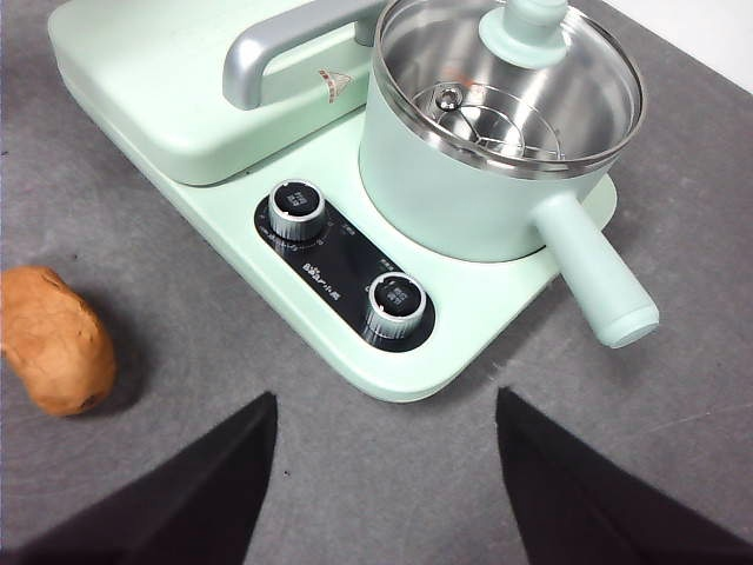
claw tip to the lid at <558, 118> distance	11.7 in
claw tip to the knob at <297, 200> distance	8.4 in
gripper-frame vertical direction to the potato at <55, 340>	down
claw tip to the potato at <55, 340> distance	9.2 in
